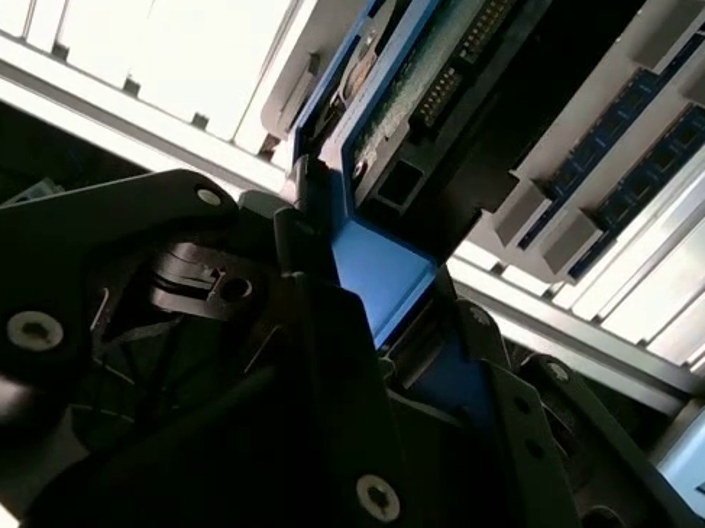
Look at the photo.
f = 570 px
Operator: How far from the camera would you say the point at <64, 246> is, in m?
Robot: 0.079 m
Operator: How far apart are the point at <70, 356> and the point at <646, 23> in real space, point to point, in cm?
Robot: 30.8 cm
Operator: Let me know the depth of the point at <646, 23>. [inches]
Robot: 11.2 in
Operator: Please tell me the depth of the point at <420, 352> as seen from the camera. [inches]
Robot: 5.1 in
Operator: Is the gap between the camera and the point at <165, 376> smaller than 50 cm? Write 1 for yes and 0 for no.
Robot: 0
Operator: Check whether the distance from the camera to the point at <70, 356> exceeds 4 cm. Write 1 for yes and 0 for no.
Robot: 1
